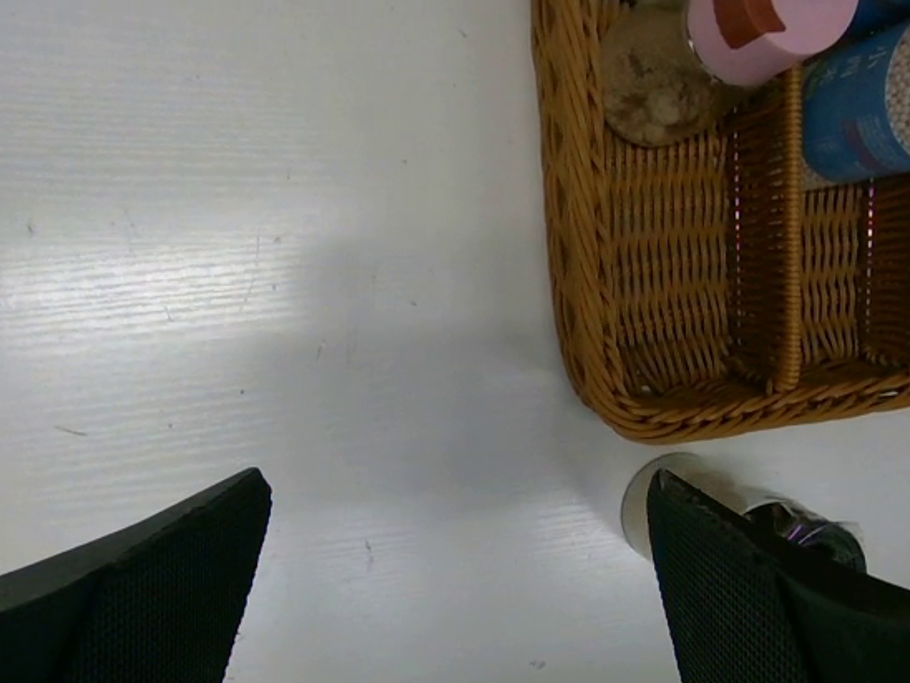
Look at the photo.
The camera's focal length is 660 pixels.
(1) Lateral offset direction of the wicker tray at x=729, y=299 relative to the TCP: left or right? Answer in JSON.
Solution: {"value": "right"}
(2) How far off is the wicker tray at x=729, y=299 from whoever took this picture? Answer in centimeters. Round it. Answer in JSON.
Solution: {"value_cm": 35}
